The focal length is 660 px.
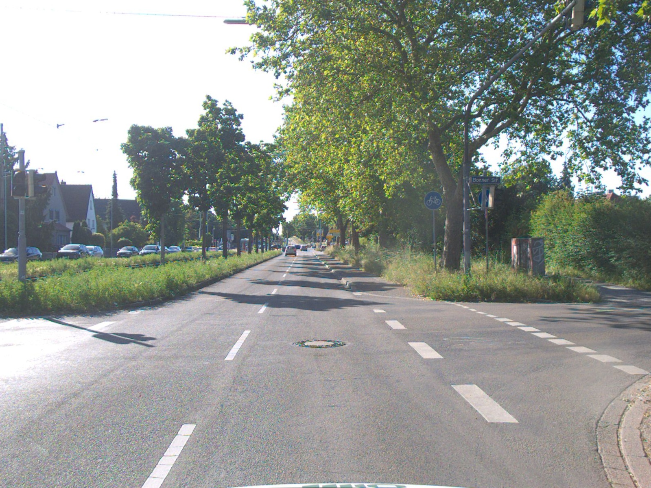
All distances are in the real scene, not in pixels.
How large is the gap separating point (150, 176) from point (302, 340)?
13.7 meters

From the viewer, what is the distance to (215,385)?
698 cm

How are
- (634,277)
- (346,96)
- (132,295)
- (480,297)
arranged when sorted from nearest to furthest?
(132,295) < (480,297) < (634,277) < (346,96)

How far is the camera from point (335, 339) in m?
10.3

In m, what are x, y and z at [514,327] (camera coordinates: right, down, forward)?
(3.27, 1.38, 11.39)

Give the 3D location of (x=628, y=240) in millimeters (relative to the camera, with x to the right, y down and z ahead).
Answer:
(9123, -98, 19876)

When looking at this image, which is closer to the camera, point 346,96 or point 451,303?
point 451,303

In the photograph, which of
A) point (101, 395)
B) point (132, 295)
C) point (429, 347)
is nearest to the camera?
point (101, 395)

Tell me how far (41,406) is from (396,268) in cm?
2183

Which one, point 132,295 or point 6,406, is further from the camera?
point 132,295

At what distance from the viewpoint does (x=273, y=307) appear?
15852 mm

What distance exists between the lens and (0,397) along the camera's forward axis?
6425mm

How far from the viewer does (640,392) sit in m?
6.73

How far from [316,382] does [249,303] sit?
1015cm

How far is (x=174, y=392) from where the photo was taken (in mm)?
6724

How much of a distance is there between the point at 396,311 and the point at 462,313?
1.44 metres

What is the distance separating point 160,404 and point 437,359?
385 centimetres

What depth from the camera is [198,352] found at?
9.17 metres

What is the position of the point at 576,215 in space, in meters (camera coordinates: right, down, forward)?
(9.25, -1.00, 24.29)

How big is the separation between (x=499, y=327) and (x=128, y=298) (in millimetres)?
8880

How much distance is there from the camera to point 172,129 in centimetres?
2499

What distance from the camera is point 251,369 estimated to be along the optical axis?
7.88 meters

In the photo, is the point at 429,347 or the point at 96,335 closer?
the point at 429,347
